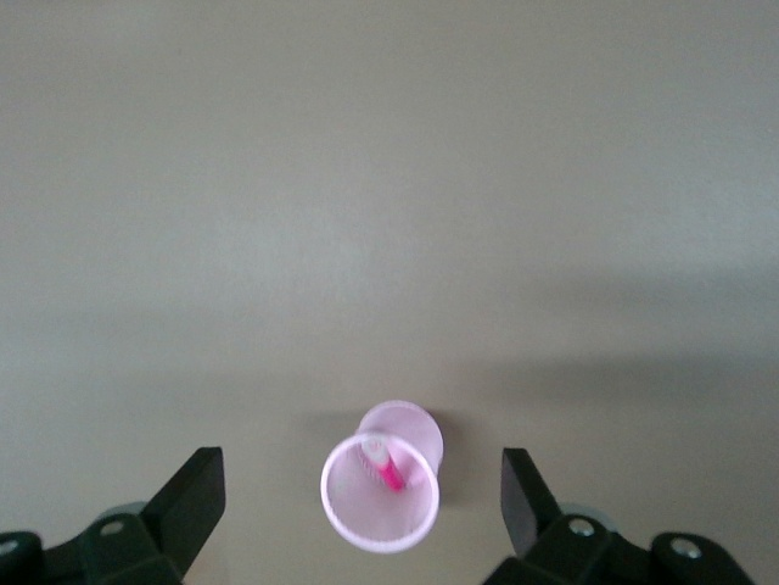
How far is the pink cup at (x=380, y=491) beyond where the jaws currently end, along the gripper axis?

9.9 in

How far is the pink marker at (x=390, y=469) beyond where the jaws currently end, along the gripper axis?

9.6 in

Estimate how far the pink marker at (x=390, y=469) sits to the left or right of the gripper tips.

0.3 in to the right

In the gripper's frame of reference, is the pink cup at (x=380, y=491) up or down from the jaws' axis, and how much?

5.3 in down

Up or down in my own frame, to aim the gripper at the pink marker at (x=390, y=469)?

down

